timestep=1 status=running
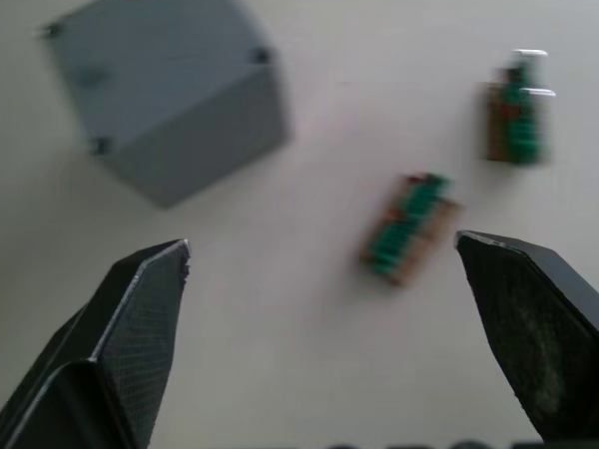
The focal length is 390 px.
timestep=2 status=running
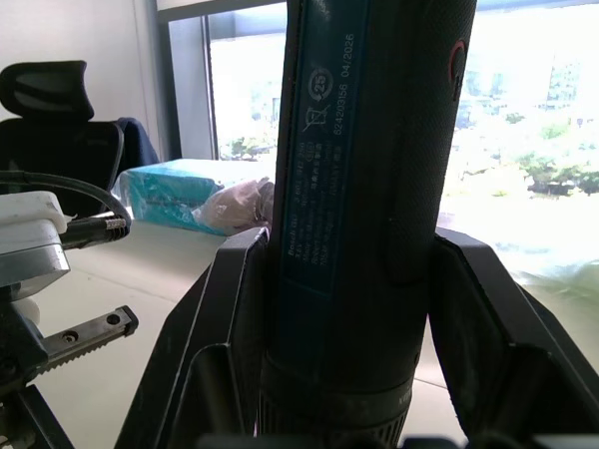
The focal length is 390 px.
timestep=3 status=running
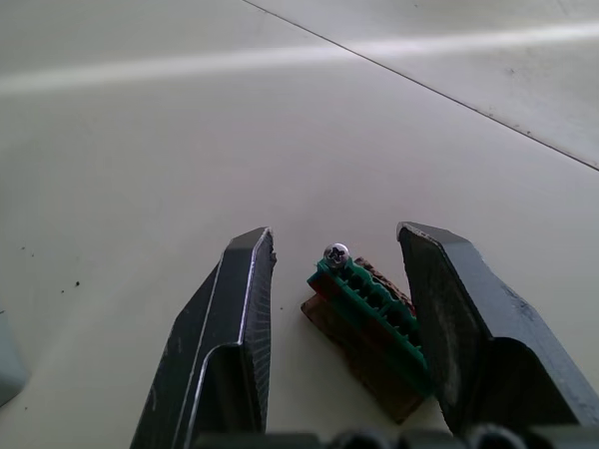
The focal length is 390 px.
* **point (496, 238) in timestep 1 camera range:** 3.5in.
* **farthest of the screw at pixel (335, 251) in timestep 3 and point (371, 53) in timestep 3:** Point (371, 53) in timestep 3.
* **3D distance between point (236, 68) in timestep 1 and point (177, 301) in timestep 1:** 3.2in.
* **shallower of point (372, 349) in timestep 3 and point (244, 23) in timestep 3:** Point (372, 349) in timestep 3.
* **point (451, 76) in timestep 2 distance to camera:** 2.7in.
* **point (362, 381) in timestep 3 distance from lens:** 4.4in.
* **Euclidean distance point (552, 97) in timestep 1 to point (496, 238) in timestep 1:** 4.9in.
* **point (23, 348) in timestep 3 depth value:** 4.6in.
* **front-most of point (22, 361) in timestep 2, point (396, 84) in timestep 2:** Point (396, 84) in timestep 2.
